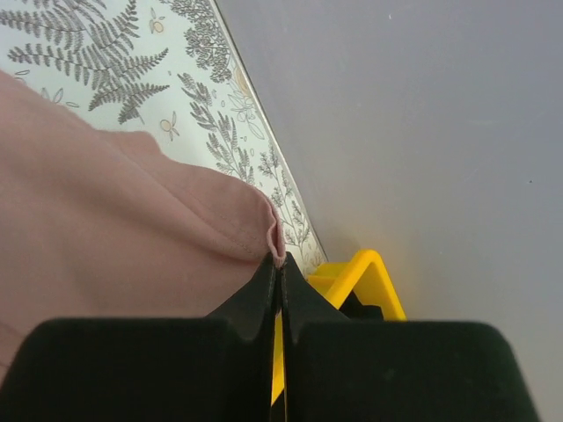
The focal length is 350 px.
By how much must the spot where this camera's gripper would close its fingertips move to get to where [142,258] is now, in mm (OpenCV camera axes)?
(-73, 4, 35)

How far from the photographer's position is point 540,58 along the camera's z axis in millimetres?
200

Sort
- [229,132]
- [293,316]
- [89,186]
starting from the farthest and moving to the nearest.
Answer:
[229,132]
[89,186]
[293,316]

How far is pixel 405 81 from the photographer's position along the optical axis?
0.251m

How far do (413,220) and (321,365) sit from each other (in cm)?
29.8

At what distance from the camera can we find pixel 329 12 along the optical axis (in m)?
0.258

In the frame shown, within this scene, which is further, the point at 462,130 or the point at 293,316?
the point at 462,130

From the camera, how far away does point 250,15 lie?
0.978 feet

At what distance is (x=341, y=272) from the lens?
315mm

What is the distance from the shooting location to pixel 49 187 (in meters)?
0.174

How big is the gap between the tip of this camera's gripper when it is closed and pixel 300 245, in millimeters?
195

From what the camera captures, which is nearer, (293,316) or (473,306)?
(293,316)

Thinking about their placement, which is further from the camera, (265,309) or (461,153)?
(461,153)

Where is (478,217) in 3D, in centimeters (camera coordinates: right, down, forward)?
(15.5, 0.2, 27.0)

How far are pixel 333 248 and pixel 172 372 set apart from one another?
35.5cm

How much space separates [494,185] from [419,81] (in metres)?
0.094

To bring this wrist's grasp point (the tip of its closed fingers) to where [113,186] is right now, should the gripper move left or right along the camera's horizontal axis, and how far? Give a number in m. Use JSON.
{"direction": "left", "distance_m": 0.089}

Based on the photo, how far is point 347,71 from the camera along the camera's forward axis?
27.3cm

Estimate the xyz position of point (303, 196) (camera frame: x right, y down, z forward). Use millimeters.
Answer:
(23, -19, 355)

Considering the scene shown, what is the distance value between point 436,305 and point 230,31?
326mm

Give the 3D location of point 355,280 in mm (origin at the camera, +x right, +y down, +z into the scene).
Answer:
(64, 57, 298)

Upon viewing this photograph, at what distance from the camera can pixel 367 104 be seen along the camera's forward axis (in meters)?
0.277

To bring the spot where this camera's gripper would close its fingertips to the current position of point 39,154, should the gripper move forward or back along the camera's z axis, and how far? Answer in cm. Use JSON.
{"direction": "forward", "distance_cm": 2.2}

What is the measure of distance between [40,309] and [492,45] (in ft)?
0.967

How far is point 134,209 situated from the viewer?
186 mm

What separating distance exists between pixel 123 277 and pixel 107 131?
0.319 ft

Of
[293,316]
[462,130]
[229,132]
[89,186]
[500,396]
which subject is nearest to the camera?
[500,396]
